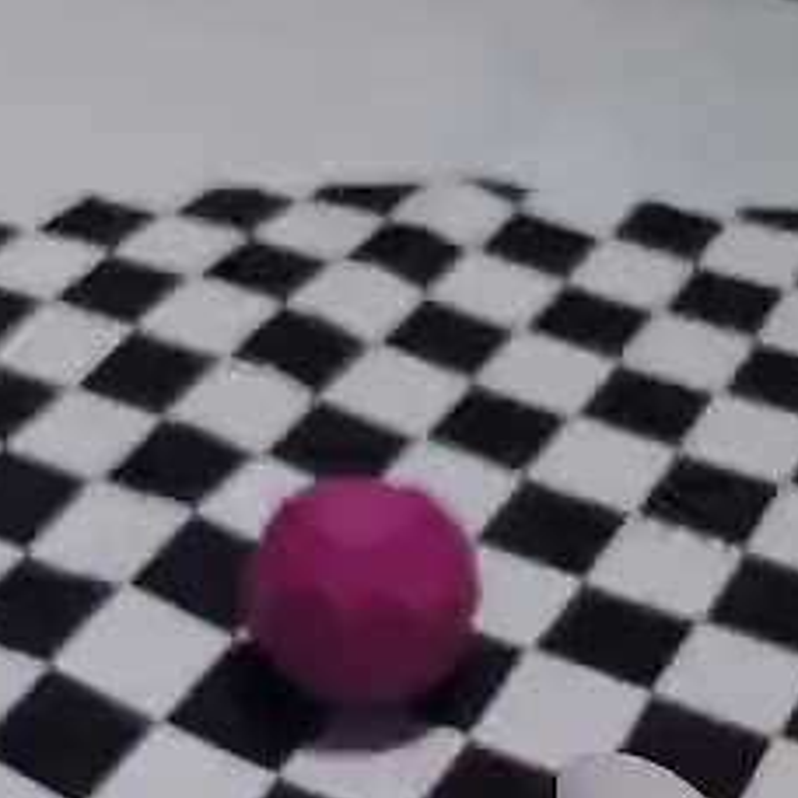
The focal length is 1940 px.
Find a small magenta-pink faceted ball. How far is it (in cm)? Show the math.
Location: (365, 568)
Edges: (246, 593), (477, 593)
Size in the image = 477 - 246 = 231 px
True size: about 3.2 cm
Depth = focal length * true size / size in the image = 1940 * 3.2 / 231 = 26.9 cm
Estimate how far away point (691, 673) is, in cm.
28.7
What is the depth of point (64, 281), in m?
0.370
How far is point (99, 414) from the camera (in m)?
0.335
